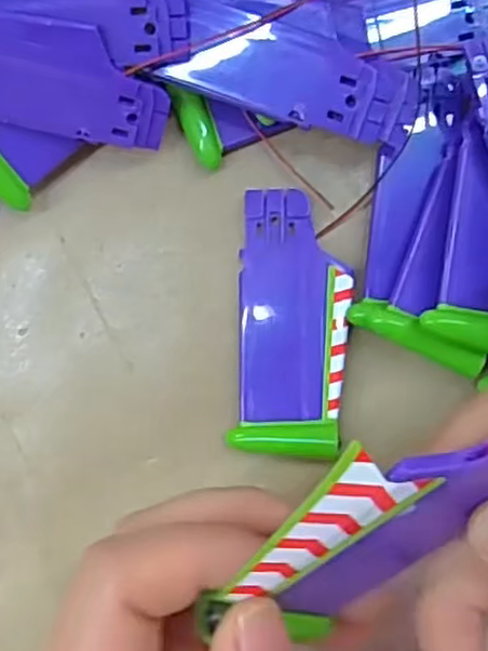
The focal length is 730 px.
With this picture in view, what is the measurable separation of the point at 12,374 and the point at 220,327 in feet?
0.255

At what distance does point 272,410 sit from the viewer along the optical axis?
252 millimetres

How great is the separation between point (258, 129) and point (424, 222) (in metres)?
0.065

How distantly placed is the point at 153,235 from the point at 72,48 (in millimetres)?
70

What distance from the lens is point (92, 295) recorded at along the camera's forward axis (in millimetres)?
261

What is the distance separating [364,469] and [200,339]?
0.438ft

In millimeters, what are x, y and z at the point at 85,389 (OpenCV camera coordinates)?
(-57, 23, 261)

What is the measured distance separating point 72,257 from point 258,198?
0.231 feet

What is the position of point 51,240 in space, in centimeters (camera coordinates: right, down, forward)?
(-7.0, -3.1, 26.1)

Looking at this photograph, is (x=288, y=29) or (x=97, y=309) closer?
(x=288, y=29)

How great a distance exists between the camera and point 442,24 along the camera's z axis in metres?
0.242

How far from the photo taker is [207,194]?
10.10 inches

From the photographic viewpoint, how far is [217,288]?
258 millimetres

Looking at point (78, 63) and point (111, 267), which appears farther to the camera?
point (111, 267)

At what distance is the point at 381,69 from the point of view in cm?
22.7

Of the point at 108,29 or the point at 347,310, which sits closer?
the point at 108,29

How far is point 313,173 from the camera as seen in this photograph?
255 millimetres

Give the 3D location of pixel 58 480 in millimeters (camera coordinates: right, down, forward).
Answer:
(-65, 55, 260)

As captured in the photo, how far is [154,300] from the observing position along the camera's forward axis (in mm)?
261

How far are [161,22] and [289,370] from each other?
0.122 metres

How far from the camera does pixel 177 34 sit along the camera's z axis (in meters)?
0.227
